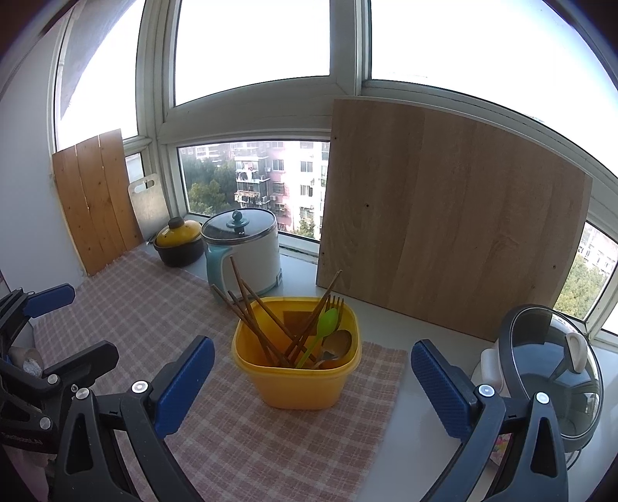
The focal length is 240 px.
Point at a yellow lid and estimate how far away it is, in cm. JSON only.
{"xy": [179, 241], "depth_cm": 57.1}
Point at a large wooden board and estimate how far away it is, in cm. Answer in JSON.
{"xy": [443, 216], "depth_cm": 37.0}
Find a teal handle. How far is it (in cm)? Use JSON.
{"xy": [214, 262], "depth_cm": 41.2}
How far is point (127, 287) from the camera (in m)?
0.525
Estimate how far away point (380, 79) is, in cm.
37.9
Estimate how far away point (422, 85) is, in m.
0.344
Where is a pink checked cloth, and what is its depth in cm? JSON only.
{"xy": [146, 301], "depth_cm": 48.9}
